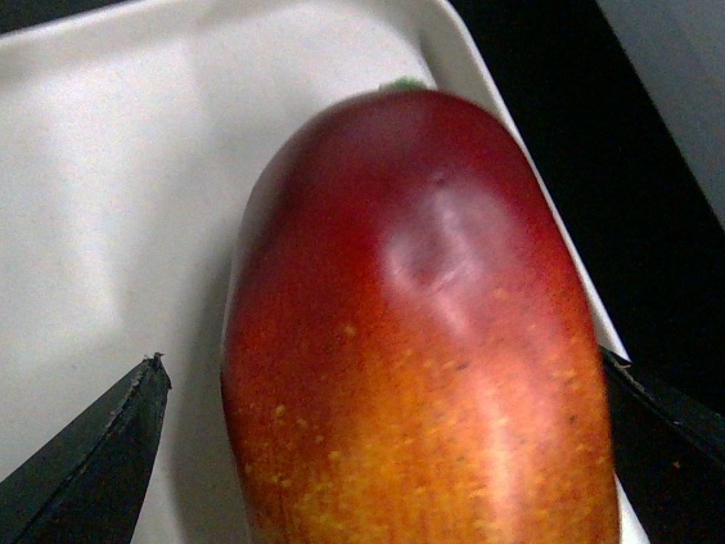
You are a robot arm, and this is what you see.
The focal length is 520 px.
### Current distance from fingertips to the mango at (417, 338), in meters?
0.04

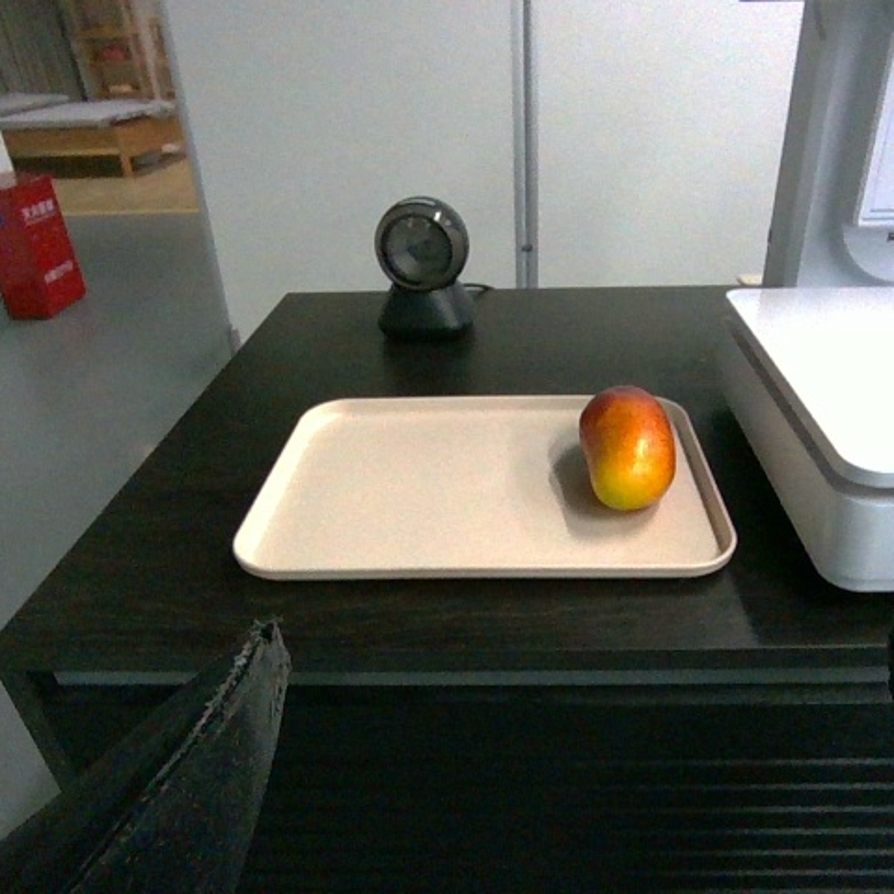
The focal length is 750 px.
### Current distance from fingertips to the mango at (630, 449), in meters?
0.37

